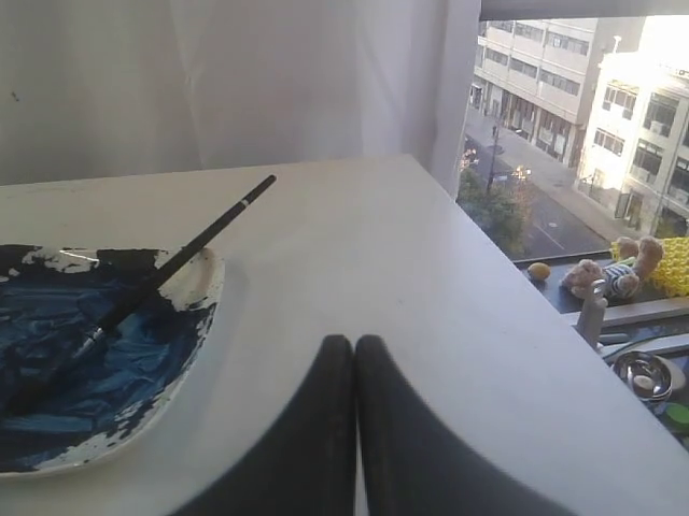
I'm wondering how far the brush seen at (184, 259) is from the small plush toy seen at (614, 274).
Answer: Between the small plush toy seen at (614, 274) and the brush seen at (184, 259), the distance is 59.6 in.
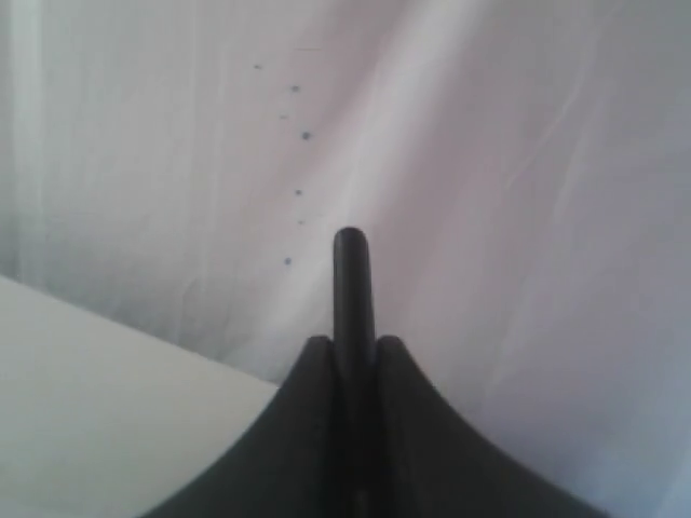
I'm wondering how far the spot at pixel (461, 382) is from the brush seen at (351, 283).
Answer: Between the brush seen at (351, 283) and the spot at pixel (461, 382), the distance is 26.2 in.
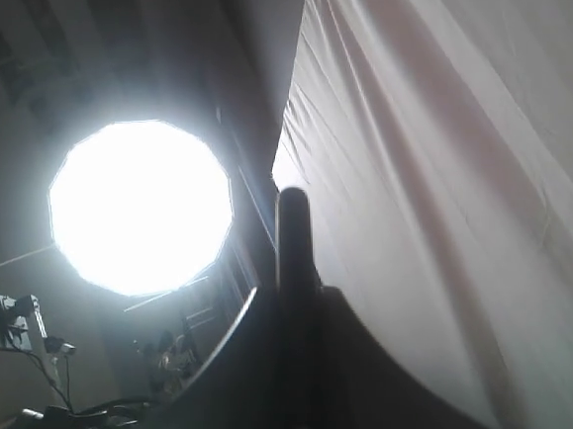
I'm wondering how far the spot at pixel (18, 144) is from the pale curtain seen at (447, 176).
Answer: Between the pale curtain seen at (447, 176) and the spot at pixel (18, 144), the distance is 134.0 in.
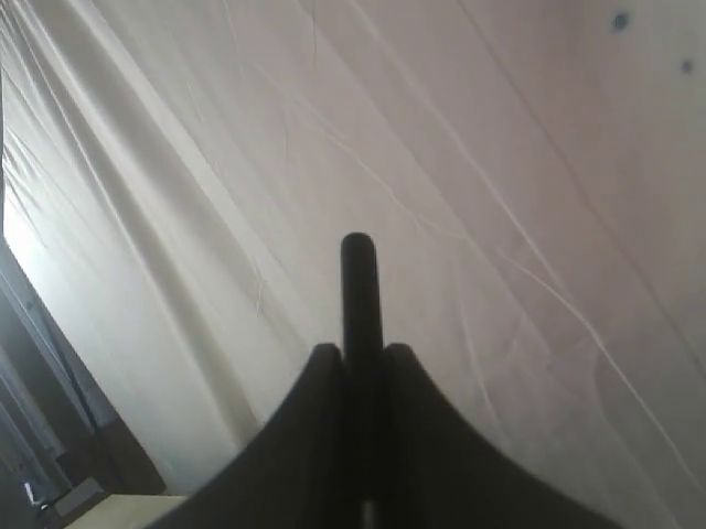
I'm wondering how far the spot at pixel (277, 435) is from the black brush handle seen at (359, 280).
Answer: Between the black brush handle seen at (359, 280) and the spot at pixel (277, 435), the distance is 1.7 in.
